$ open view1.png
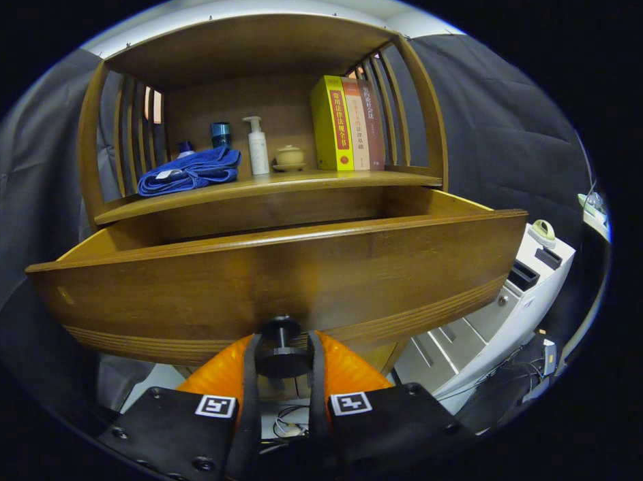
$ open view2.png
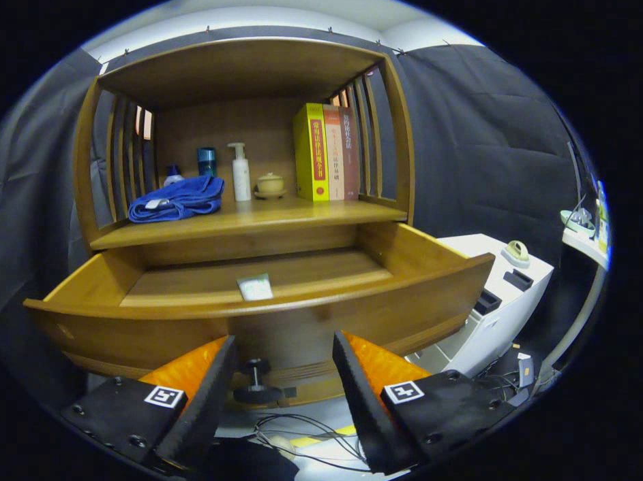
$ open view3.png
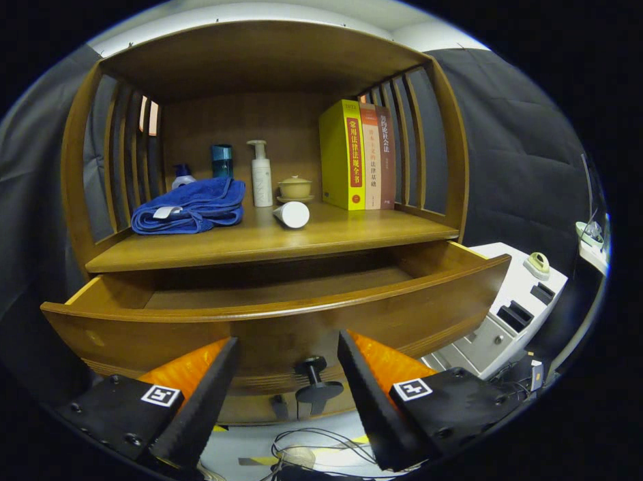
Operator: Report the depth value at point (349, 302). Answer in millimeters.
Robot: 150 millimetres from the camera.
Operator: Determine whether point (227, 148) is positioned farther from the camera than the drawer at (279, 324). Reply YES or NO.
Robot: YES
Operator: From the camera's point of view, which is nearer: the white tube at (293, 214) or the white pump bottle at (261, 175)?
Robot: the white tube
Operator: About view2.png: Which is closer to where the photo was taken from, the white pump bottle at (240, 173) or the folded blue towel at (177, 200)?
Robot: Looks like the folded blue towel.
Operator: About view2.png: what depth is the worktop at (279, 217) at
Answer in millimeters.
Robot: The depth is 335 millimetres.
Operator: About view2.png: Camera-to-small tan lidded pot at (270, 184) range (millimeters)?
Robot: It's roughly 553 millimetres from the lens.
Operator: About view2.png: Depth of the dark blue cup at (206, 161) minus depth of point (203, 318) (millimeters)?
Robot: Approximately 401 millimetres.
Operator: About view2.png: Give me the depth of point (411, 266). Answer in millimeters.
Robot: It's about 346 millimetres away.
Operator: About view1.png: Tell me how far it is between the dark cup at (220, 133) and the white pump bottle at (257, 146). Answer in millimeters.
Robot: About 105 millimetres.
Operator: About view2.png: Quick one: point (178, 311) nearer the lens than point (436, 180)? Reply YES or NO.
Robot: YES
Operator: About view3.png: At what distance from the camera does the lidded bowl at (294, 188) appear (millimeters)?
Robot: 494 millimetres from the camera.
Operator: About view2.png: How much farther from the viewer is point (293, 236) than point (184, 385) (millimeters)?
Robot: 423 millimetres, approximately.
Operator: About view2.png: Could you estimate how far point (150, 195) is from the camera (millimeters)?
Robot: Looks like 352 millimetres.
